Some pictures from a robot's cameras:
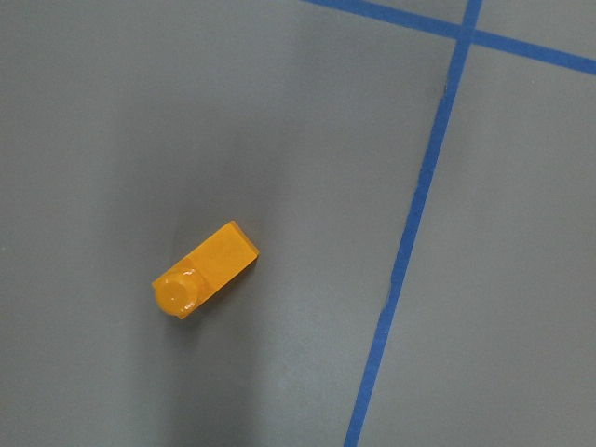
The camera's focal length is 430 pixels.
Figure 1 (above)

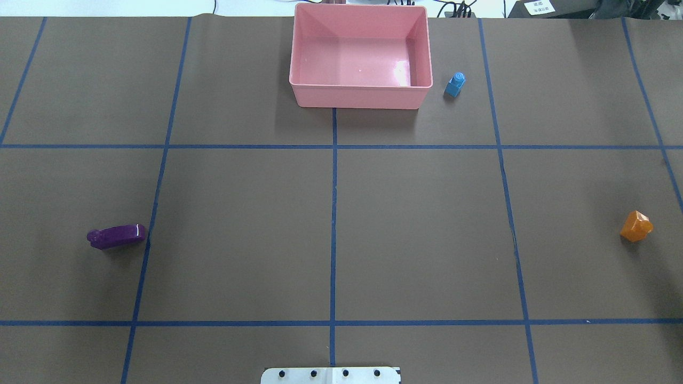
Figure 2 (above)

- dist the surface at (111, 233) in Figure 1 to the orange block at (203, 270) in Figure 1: 8.4 cm.
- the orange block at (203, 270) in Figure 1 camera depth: 28.3 cm.
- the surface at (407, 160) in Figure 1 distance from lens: 30.9 cm.
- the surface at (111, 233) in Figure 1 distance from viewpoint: 31.5 cm.
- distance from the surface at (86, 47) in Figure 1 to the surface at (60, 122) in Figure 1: 5.6 cm.
